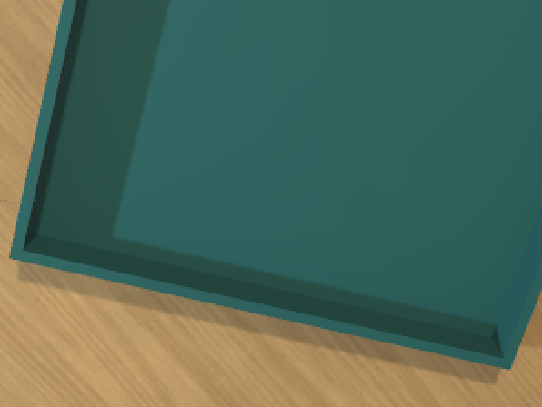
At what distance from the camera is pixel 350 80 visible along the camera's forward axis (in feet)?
0.94

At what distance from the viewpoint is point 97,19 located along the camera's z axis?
275 millimetres

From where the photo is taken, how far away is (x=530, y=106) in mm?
291

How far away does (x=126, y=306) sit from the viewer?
1.002 ft

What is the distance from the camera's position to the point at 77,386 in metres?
0.31

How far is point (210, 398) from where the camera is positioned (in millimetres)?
317

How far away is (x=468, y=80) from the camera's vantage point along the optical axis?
288mm

